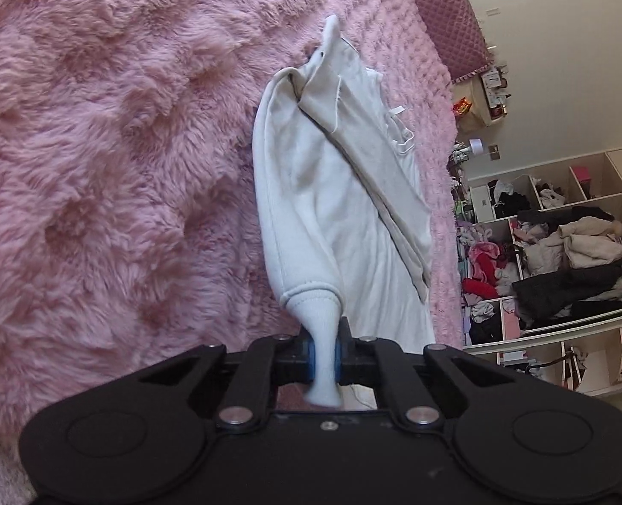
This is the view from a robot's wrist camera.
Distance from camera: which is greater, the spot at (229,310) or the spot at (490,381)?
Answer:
The spot at (229,310)
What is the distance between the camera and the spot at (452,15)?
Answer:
140.7 cm
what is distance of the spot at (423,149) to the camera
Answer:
88.4 cm
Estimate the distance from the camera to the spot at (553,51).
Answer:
148.9 cm
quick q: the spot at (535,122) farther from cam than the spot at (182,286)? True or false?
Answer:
True
